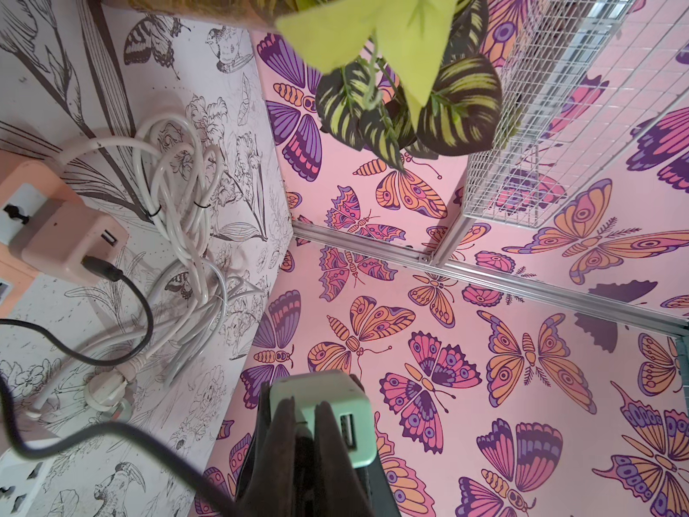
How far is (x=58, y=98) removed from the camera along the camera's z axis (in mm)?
172

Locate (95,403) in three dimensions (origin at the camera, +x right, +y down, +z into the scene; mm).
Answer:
(-224, 123, 236)

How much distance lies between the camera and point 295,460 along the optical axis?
6.9 cm

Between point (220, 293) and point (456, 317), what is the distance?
0.588m

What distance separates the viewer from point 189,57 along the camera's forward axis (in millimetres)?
281

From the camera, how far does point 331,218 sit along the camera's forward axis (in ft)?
2.566

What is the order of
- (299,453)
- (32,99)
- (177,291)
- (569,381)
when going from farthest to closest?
(569,381)
(177,291)
(32,99)
(299,453)

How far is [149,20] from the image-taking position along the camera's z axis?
0.227m

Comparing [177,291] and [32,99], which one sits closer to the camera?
[32,99]

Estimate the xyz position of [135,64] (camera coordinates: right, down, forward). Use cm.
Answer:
(-17.9, -15.6, 22.3)

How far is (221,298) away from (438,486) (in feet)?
1.856

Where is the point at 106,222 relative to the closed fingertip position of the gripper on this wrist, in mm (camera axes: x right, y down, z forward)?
(-129, -69, 60)

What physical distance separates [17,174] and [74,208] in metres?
0.031

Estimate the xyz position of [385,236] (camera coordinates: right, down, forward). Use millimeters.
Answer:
(102, -56, 793)

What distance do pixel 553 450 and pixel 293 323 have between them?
599mm

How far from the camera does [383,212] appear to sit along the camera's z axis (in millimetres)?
706

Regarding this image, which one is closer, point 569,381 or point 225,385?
point 225,385

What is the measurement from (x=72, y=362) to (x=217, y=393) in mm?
362

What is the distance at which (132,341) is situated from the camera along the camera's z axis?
0.945 ft

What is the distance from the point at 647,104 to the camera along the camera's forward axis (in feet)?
1.363

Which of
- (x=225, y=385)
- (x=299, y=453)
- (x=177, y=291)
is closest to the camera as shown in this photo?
(x=299, y=453)

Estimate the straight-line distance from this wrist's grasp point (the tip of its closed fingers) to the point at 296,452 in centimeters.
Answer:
2.4

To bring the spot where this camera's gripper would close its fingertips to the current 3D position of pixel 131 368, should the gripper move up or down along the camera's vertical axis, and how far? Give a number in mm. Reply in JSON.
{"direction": "down", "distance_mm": 54}

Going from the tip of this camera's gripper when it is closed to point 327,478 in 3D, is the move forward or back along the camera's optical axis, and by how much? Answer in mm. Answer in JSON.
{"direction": "back", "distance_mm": 32}

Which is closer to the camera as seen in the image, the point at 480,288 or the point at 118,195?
the point at 118,195

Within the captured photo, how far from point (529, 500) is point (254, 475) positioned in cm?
78.0

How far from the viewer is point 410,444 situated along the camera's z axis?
2.126ft
